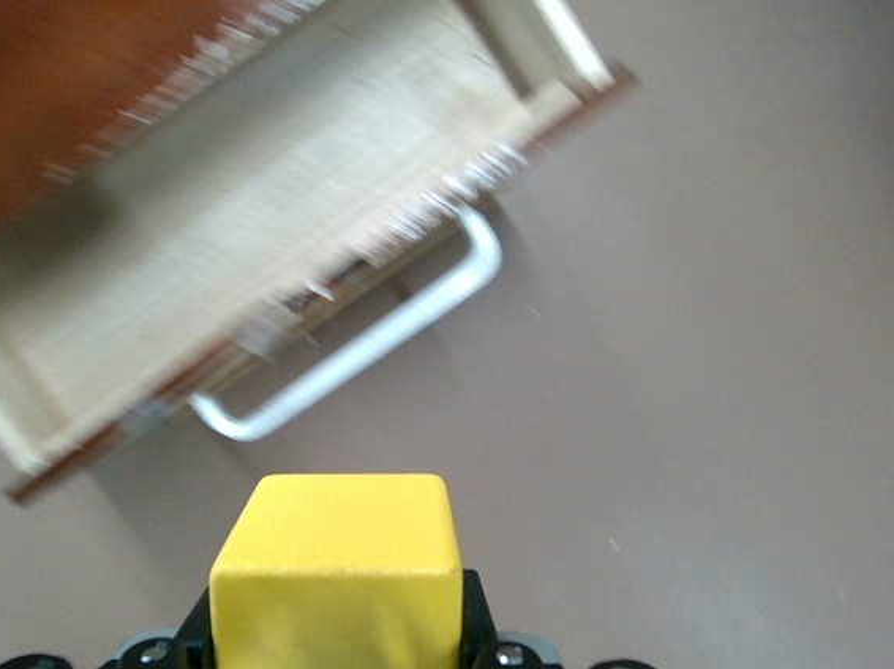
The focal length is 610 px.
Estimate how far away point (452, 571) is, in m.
0.119
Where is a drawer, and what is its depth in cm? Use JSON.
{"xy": [323, 156], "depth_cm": 32.0}
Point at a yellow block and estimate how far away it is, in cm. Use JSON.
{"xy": [337, 571], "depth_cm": 11.8}
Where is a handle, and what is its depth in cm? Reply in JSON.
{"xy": [468, 276], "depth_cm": 34.7}
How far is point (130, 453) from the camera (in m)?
0.451
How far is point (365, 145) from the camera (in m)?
0.319
